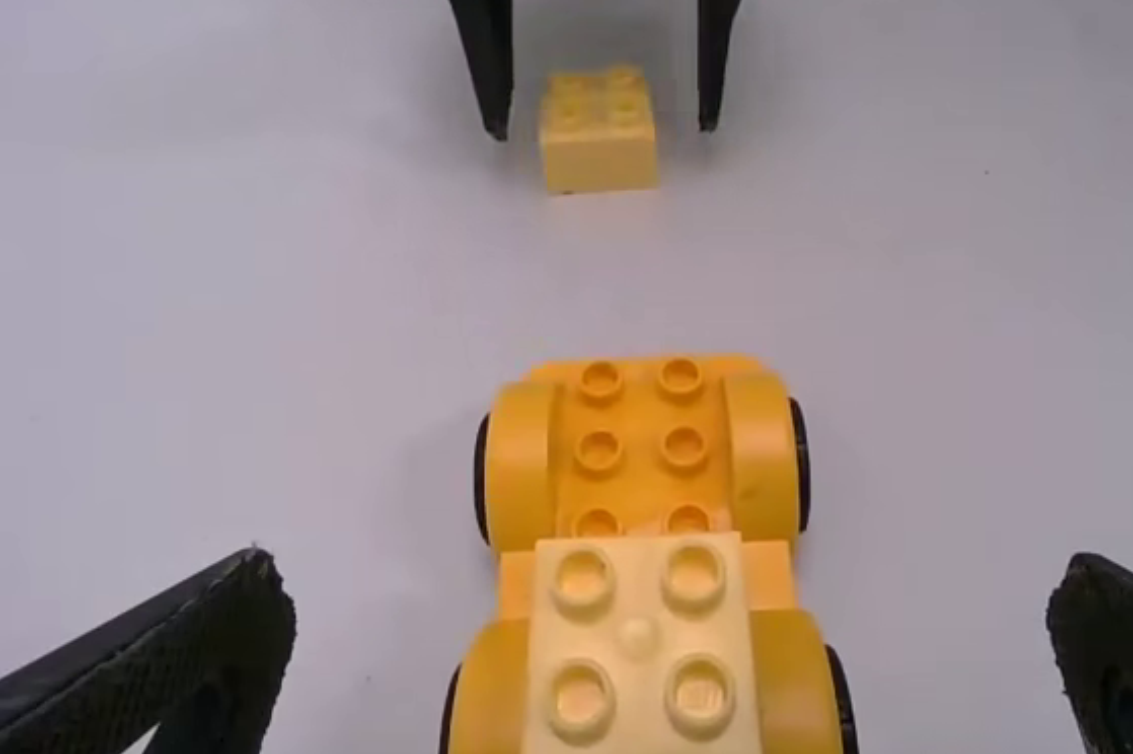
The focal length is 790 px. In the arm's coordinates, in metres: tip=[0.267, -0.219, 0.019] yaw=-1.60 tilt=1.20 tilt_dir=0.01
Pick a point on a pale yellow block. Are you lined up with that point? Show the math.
Pale yellow block: pixel (641, 671)
Going straight down, the gripper lands at: (679, 656)
Gap right in the image ≈ -0.005 m
Gap up in the image ≈ -0.001 m
Image right, in the arm's axes = (cos(yaw), sin(yaw)) = (cos(-1.60), sin(-1.60)) = (-0.029, -1.000)
Image up, in the arm's axes = (-sin(yaw), cos(yaw)) = (1.000, -0.029)
Move = gap right × image right + gap up × image up = -0.005 × (-0.029, -1.000) + (-0.001) × (1.000, -0.029) = (-0.001, 0.005) m
Target = tip + move = (0.267, -0.219) + (-0.001, 0.005) = (0.266, -0.214) m
Distance to move = √((-0.001)² + 0.005²) = 0.005 m
Lined up (within 0.02 m)? 0.005 < 0.02, so yes
